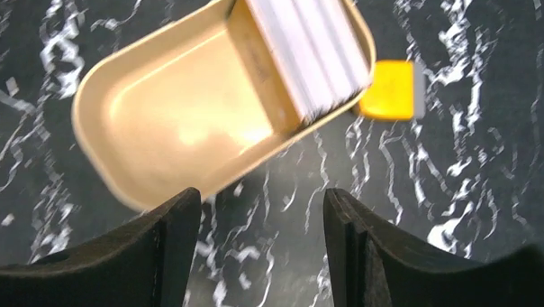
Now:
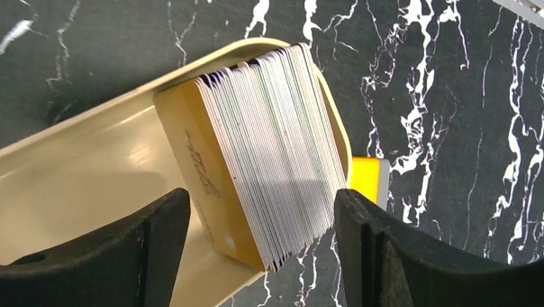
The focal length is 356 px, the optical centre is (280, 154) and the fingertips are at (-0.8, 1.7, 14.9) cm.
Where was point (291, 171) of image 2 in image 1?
[316, 47]
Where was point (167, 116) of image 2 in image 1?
[233, 32]
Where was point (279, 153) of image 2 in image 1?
[305, 33]
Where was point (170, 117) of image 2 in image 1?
[235, 32]
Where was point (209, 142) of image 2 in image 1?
[256, 31]
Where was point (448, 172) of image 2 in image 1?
[502, 83]
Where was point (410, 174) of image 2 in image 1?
[456, 85]
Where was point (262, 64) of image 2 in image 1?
out of view
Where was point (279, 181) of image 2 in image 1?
[307, 53]
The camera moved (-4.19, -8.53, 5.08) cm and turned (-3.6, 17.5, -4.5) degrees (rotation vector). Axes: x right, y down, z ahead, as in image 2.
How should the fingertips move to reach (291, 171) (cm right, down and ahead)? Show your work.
Same point in image 1: (316, 47)
Lens distortion: small
Corrected for the turn = (316, 47) rotated by (3.6, -17.5, 4.5) degrees = (215, 19)
Parallax in y = 19 − 171 = -152 px
Pixels from centre = 19 − 154 = -135 px
Depth = (focal length × move down − pixels from centre × move ahead) ÷ parallax = (356 × (-8.53) − (-135) × 5.08) ÷ (-152) = (-3036.68 − (-685.8)) ÷ (-152) = -2350.88 ÷ (-152) = 15.5 cm
Right of the camera = (x − centre x) × depth ÷ focal length = (291 − 280) × 15.5 ÷ 356 = 0.5 cm
Down from the camera = (y − centre y) × depth ÷ focal length = (171 − 154) × 15.5 ÷ 356 = 0.7 cm
From the fingertips = (right, down, depth) − fingertips = (0.5, 0.7, 15.5) − (-0.8, 1.7, 14.9) = (1.3, -1.0, 0.6) cm
If I closed now, would that point be between the fingertips? maybe
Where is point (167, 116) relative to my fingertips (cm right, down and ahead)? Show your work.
Same point in image 1: (233, 32)
Lens distortion: small
Corrected for the turn = (233, 32) rotated by (3.6, -17.5, 4.5) degrees = (123, -15)
Parallax in y = -15 − 116 = -131 px
Pixels from centre = -15 − 154 = -169 px
Depth = (focal length × move down − pixels from centre × move ahead) ÷ parallax = (356 × (-8.53) − (-169) × 5.08) ÷ (-131) = (-3036.68 − (-858.52)) ÷ (-131) = -2178.16 ÷ (-131) = 16.6 cm
Right of the camera = (x − centre x) × depth ÷ focal length = (167 − 280) × 16.6 ÷ 356 = -5.3 cm
Down from the camera = (y − centre y) × depth ÷ focal length = (116 − 154) × 16.6 ÷ 356 = -1.8 cm
From the fingertips = (right, down, depth) − fingertips = (-5.3, -1.8, 16.6) − (-0.8, 1.7, 14.9) = (-4.5, -3.5, 1.7) cm
If I closed now, would that point be between the fingertips? no
